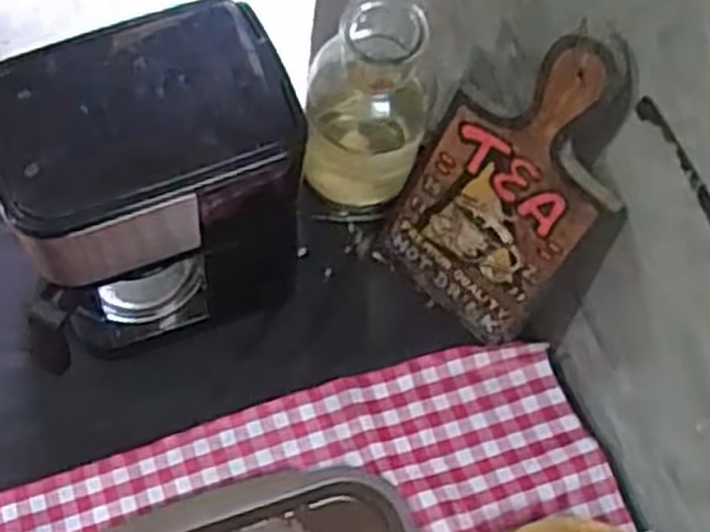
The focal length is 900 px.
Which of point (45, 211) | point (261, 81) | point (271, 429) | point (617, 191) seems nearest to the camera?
point (45, 211)

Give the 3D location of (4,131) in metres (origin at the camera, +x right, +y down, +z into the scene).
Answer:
(-0.218, -0.084, 0.539)

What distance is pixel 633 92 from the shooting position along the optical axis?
0.59m

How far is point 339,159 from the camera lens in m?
0.81

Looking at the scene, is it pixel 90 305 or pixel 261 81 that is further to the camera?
pixel 90 305

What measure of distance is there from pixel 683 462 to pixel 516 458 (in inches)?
5.02

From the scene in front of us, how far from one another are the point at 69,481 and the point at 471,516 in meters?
0.32

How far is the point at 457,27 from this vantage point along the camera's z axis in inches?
31.36

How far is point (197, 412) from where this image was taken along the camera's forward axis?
73.9 centimetres

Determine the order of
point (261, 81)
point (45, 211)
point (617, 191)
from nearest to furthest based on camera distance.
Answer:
point (45, 211), point (261, 81), point (617, 191)

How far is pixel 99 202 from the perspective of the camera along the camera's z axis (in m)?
0.53

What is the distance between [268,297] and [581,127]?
11.29 inches

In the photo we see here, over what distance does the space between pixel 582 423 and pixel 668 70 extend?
32.6cm

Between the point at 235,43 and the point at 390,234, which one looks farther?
the point at 390,234

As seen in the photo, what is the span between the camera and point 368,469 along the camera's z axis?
2.406 ft

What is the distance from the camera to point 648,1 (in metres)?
0.56

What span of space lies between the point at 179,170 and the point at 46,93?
10.2 centimetres

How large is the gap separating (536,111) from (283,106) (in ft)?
0.59

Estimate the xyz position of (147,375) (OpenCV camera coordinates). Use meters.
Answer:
(-0.176, 0.093, 0.750)

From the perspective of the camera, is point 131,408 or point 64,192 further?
point 131,408

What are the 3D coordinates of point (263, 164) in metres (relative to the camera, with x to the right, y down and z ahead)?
(-0.057, -0.063, 0.554)

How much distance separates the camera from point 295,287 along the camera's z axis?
778mm

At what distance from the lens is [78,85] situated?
0.56m
